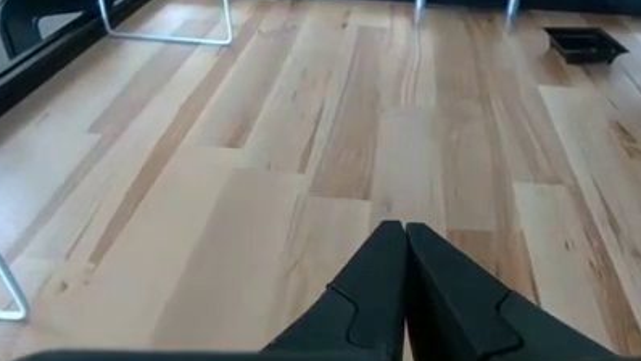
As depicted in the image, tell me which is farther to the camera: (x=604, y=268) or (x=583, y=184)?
(x=583, y=184)

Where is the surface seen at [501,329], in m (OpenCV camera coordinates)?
(0.022, 0.018, 0.063)

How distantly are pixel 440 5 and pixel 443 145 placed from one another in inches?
12.26

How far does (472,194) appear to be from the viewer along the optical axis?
1.066ft

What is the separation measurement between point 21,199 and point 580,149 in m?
0.372

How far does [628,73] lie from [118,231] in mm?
457

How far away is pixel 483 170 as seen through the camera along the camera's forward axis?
34.6 centimetres

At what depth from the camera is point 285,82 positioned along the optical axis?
1.480ft

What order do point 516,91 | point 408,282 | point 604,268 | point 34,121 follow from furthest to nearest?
1. point 516,91
2. point 34,121
3. point 604,268
4. point 408,282

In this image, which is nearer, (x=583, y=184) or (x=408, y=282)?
(x=408, y=282)

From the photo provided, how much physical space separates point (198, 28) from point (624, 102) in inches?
16.39

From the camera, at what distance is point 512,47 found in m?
0.519

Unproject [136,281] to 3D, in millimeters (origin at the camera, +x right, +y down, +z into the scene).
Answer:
(-92, 51, 274)

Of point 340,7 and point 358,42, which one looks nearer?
point 358,42

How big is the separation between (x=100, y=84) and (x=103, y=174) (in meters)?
0.136

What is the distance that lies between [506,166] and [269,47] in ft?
0.885

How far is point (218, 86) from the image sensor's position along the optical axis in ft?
1.471

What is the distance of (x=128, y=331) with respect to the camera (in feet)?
0.816

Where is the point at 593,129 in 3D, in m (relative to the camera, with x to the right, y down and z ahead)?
(0.213, -0.039, 0.388)

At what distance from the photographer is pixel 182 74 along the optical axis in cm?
46.6

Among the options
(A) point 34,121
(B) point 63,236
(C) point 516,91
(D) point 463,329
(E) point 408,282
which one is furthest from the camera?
(C) point 516,91

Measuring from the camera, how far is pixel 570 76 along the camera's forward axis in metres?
0.462

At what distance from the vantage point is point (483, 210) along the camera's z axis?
31.3cm
